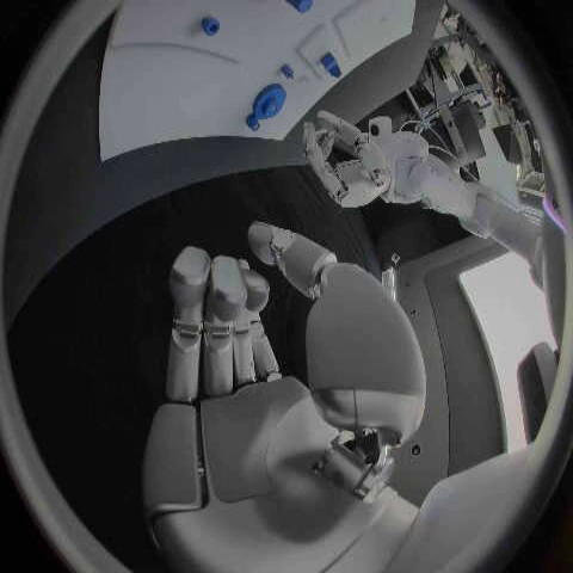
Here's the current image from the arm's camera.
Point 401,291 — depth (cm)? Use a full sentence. In camera coordinates, point 401,291 has a depth of 241.8 centimetres.
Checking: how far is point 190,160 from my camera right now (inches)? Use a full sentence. In this image, the depth of point 190,160 is roughly 8.9 inches.
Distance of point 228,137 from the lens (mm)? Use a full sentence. The estimated depth of point 228,137 from the camera is 245 millimetres.
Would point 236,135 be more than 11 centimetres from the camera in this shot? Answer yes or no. yes
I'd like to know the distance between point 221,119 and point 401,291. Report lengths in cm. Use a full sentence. The 3D distance between point 221,119 and point 401,291 comes to 314.8 centimetres.
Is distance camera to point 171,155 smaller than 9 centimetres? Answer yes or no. no
